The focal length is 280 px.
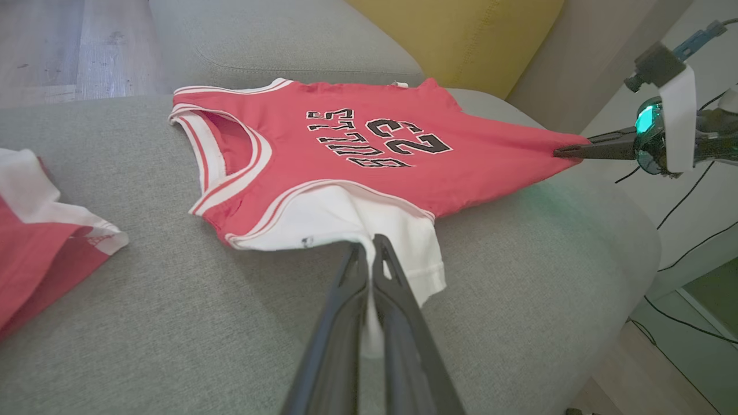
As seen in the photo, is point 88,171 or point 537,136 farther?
point 537,136

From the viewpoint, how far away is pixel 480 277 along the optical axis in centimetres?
26.0

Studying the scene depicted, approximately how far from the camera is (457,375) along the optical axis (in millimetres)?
200

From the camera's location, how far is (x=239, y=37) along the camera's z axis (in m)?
0.534

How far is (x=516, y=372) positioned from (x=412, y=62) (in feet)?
2.415

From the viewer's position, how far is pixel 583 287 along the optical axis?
1.007ft

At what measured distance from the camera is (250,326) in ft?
0.581

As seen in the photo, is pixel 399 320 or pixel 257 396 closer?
pixel 399 320

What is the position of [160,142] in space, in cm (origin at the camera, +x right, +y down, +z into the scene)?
(-19.6, -6.1, 26.3)

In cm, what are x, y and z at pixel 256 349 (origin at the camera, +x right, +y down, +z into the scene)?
(-7.0, 8.9, 17.0)

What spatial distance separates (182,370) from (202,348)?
0.048ft

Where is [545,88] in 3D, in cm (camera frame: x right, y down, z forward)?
(53.0, -35.9, 85.1)

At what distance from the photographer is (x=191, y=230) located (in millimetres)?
208

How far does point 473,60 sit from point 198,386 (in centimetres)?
83.8

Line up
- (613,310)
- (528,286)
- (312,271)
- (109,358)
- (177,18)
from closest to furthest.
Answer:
(109,358) < (312,271) < (528,286) < (613,310) < (177,18)

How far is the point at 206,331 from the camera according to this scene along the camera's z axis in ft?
0.552

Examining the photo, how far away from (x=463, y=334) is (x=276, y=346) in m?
0.142

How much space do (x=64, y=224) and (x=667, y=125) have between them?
458 mm

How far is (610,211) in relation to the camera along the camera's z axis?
0.436 m

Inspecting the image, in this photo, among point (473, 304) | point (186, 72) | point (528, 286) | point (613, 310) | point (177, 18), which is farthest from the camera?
point (177, 18)

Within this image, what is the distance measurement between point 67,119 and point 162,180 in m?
0.143

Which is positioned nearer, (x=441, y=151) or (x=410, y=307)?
(x=410, y=307)

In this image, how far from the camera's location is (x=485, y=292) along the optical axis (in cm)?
25.1
